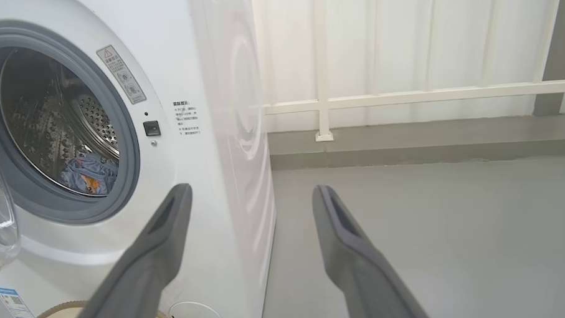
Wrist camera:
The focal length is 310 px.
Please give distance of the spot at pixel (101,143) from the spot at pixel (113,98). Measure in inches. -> They're about 11.6 inches apart.
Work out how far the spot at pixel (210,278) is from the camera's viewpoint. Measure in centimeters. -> It's 51.4 centimeters away.
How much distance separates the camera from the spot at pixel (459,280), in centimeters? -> Estimated at 73.7 centimeters.
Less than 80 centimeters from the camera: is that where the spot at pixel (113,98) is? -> Yep.
